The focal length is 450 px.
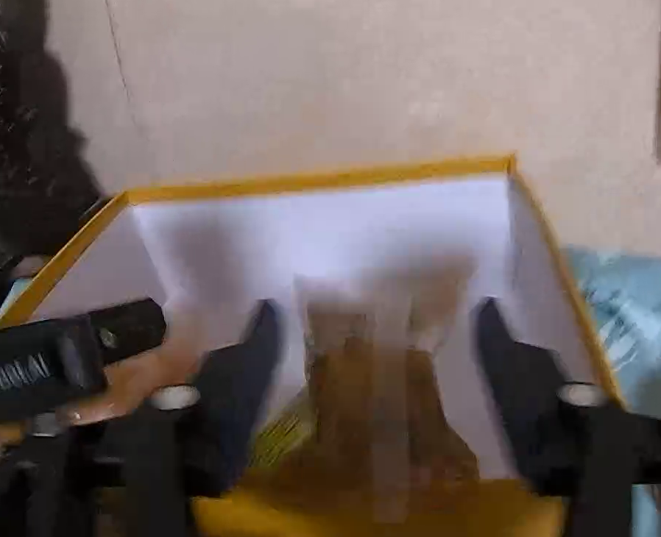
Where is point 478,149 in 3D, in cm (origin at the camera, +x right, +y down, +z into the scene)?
(11.7, -9.2, 33.4)

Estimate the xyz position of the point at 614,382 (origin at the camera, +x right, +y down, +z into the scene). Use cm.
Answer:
(9.9, 4.5, 13.6)

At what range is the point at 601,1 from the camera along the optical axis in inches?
9.30

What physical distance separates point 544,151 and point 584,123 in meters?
0.04

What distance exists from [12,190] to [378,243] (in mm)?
401

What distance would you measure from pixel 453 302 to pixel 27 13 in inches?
21.01

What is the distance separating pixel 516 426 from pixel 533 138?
0.30m

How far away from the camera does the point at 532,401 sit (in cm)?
8.1

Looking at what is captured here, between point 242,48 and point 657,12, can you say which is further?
point 242,48

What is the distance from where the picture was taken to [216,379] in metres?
0.09

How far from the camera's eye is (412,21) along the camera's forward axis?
0.29 metres

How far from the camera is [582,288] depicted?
30.4 centimetres

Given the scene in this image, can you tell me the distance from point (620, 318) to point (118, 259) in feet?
1.32

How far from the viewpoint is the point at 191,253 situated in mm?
386

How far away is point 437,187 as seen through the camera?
1.002ft

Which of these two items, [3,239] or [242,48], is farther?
[3,239]

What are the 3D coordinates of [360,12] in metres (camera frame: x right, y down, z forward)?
(0.019, -0.186, 0.293)

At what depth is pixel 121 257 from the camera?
1.174 feet

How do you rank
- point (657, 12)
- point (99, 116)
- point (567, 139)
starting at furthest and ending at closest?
point (99, 116)
point (567, 139)
point (657, 12)

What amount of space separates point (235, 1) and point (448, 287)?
29.1 cm

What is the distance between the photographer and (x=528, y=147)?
0.32 m

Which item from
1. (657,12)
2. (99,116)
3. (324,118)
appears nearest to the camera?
(657,12)

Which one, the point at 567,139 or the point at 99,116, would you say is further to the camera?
the point at 99,116
